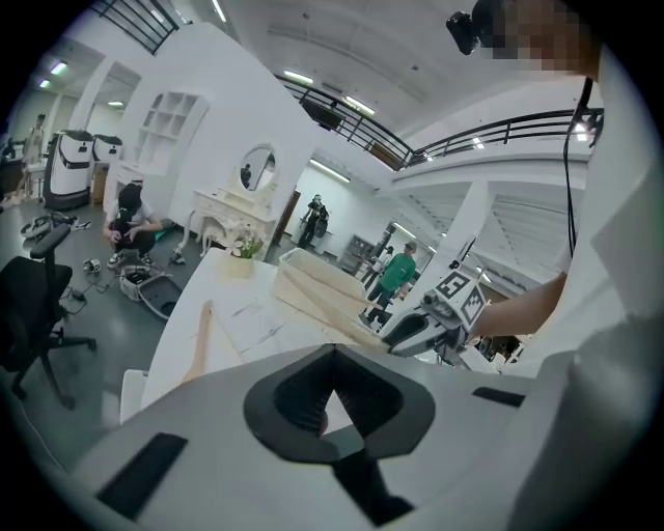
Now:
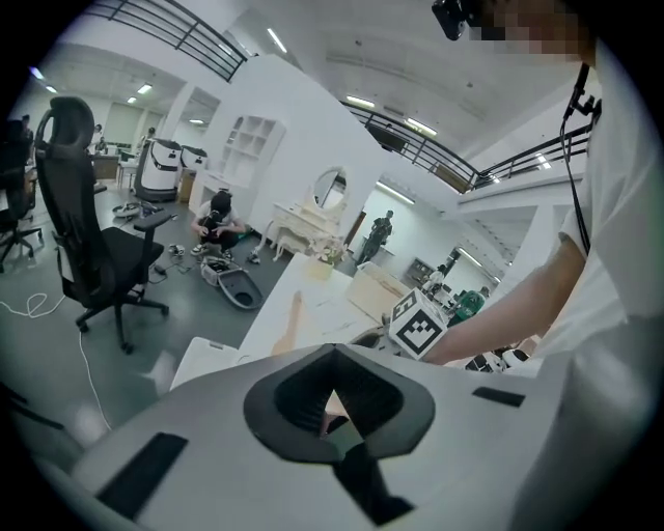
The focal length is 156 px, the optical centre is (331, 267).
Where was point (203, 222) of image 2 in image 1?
[113, 225]
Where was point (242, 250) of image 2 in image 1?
[164, 250]
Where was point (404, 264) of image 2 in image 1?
[343, 242]
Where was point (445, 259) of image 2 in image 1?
[382, 234]
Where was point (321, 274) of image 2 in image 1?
[240, 271]
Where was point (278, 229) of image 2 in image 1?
[202, 220]
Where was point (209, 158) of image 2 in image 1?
[124, 146]
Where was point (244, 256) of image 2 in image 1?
[167, 258]
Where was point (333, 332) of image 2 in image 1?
[255, 346]
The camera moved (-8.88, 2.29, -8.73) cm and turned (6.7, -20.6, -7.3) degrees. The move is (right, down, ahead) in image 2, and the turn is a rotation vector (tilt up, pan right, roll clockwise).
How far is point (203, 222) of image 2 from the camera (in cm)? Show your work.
In image 1: (113, 225)
Lens distortion: too large to triangulate
Estimated depth ~ 123.3 cm
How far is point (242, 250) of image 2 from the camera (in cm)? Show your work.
In image 1: (164, 250)
Lens distortion: too large to triangulate
Estimated depth ~ 200.1 cm
